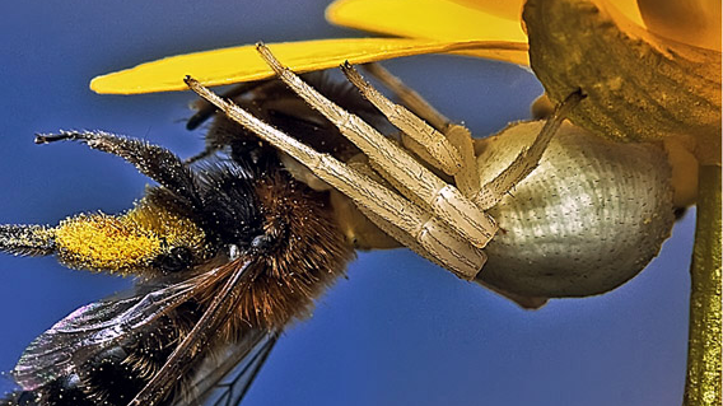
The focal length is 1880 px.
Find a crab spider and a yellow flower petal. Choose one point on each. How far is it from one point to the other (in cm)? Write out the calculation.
Crab spider: at (488, 189), depth: about 4.3 cm
Yellow flower petal: at (289, 57), depth: about 4.3 cm
Offset in the image plane: about 0.5 cm
Depth offset = 4.3 - 4.3 = 0.0 cm
Distance = sqrt(offset in the image plane^2 + depth offset^2) = sqrt(0.5^2 + 0.0^2) = 0.5 cm
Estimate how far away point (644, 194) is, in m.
0.043
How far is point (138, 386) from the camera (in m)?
0.046
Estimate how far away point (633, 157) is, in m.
0.043
